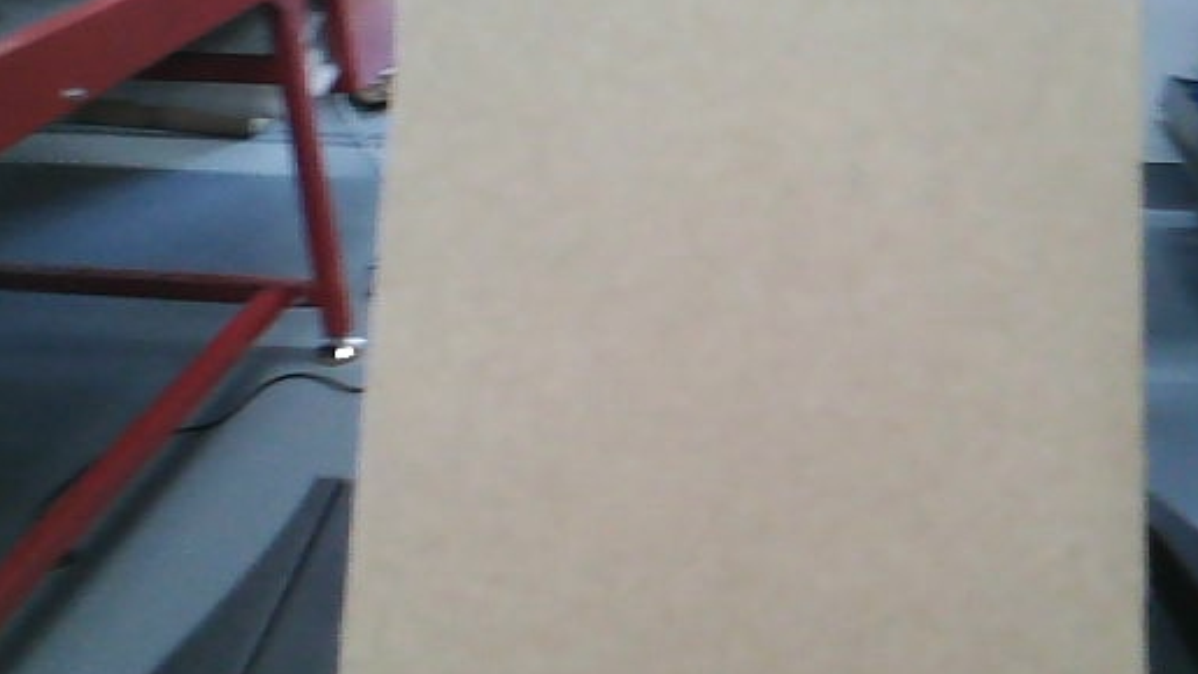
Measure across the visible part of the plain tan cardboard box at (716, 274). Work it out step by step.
True span: about 5.2 cm
Opposite edges: (380, 274), (1141, 274)
Span in the image = 1141 - 380 = 761 px
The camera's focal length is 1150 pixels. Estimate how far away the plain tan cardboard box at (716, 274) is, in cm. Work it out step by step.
Depth = focal length * true span / span in the image = 1150 * 5.2 / 761 = 7.9 cm
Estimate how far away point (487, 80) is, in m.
0.079
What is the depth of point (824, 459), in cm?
7.6
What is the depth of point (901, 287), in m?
0.077
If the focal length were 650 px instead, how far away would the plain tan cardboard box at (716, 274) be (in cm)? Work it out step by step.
Depth = focal length * true span / span in the image = 650 * 5.2 / 761 = 4.4 cm
